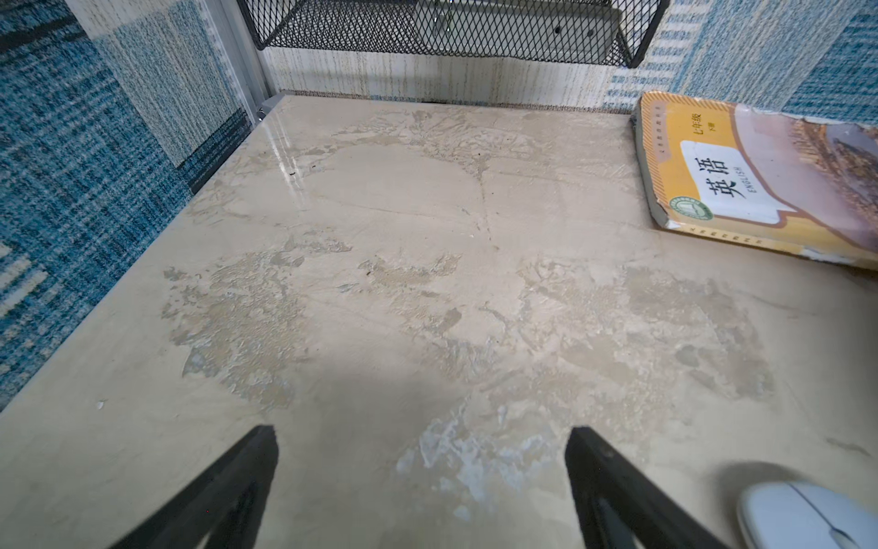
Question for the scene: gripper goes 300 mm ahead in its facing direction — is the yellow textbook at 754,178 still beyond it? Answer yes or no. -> No
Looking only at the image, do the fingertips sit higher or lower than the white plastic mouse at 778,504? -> Higher
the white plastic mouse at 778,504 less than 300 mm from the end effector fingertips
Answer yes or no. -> Yes
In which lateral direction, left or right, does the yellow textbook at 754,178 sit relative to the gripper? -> Right!
